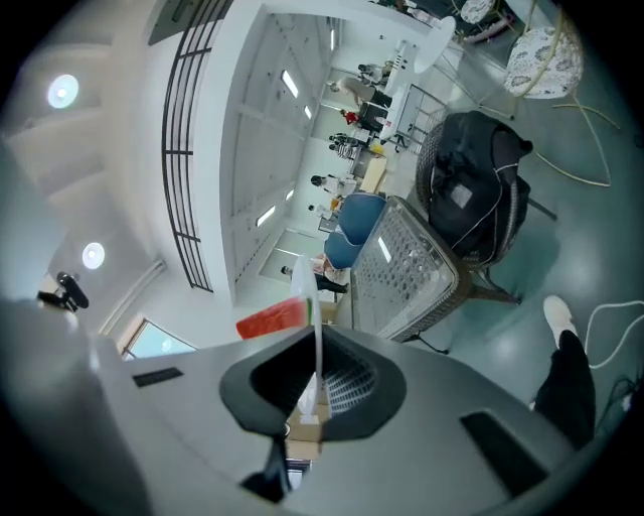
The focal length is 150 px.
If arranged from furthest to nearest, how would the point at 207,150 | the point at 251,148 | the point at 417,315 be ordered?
1. the point at 251,148
2. the point at 207,150
3. the point at 417,315

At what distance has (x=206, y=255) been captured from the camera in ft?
7.897

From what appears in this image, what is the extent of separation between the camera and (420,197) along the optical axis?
2.229 feet

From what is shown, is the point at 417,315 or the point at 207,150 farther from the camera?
the point at 207,150

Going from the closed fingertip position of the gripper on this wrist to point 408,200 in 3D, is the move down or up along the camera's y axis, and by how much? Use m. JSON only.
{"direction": "up", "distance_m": 0.710}

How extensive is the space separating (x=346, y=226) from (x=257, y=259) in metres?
4.198

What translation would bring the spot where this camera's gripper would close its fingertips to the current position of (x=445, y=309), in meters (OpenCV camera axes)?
(0.327, 0.090, 0.207)

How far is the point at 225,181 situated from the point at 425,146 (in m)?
2.317

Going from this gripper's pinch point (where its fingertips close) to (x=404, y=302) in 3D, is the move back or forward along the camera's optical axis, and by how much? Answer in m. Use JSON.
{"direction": "forward", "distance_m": 0.352}

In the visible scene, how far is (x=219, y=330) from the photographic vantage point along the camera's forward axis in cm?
287.7

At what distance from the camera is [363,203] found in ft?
3.611

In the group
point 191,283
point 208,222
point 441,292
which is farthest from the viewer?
point 191,283

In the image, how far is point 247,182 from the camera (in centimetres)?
285.6

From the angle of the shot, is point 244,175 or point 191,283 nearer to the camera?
point 244,175

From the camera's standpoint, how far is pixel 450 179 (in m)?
0.465

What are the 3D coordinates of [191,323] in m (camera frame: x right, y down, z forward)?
(-3.008, 1.598, 2.716)

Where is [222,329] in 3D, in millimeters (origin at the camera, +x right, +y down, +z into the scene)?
(-2253, 1717, 2926)

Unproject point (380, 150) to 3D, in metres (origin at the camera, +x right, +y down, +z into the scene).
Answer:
(1.622, -2.808, 3.485)

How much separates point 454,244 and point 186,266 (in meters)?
4.435

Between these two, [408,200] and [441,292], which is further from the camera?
[408,200]

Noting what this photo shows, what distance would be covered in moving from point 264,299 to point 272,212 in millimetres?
2504

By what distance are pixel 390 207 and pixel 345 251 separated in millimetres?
841

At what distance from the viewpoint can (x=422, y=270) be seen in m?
0.413

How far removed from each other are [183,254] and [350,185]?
3777 millimetres

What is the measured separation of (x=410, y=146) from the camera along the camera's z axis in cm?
217.7

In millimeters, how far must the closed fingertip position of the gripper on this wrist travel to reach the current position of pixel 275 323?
39

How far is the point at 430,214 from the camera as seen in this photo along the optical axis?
60.1 cm
